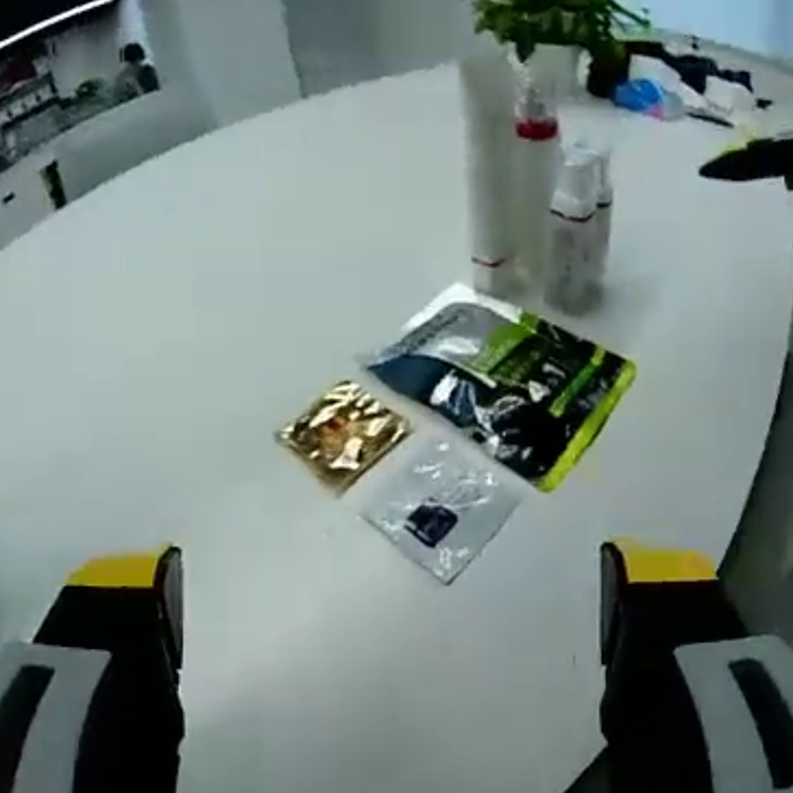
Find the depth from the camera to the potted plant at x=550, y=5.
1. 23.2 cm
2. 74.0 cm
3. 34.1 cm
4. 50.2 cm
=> 2. 74.0 cm
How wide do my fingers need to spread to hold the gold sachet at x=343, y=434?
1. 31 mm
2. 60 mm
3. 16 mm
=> 2. 60 mm
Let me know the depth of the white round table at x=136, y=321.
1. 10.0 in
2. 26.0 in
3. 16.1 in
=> 3. 16.1 in
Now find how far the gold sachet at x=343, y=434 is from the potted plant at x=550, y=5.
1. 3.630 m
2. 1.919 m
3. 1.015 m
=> 3. 1.015 m
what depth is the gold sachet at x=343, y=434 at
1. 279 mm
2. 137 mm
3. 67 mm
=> 1. 279 mm
